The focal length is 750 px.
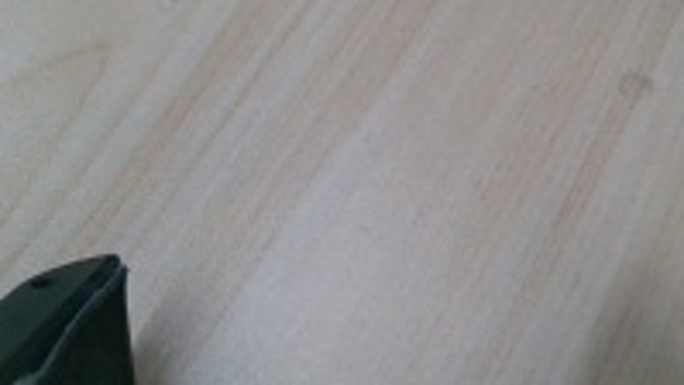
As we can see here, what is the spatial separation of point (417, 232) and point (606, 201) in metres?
0.03

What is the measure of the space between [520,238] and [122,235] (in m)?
0.06

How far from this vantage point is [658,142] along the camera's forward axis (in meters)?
0.12

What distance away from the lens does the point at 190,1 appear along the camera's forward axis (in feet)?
0.47

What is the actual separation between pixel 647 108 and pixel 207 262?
78mm

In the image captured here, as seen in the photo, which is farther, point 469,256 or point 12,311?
point 469,256

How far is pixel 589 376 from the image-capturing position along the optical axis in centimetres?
10.3

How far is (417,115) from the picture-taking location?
0.420 ft

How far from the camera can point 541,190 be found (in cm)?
11.9

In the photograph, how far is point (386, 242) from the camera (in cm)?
11.5

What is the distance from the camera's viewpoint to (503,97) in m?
0.13

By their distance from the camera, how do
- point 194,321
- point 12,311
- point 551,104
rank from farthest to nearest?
point 551,104 → point 194,321 → point 12,311

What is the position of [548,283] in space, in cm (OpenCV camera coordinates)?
(3.1, 1.4, 11.0)

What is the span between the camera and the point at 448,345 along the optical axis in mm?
106

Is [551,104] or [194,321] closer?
[194,321]

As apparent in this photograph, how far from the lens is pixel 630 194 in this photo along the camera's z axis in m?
0.12

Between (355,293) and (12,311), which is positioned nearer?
(12,311)

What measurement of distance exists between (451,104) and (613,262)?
38mm

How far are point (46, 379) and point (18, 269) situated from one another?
0.05m

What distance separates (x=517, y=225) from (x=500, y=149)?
1.4 cm

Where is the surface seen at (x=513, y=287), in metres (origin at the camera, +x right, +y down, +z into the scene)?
(0.026, 0.014, 0.110)

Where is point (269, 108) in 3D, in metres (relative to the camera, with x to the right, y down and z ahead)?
(-0.012, -0.014, 0.129)

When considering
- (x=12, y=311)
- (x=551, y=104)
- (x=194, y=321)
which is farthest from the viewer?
(x=551, y=104)
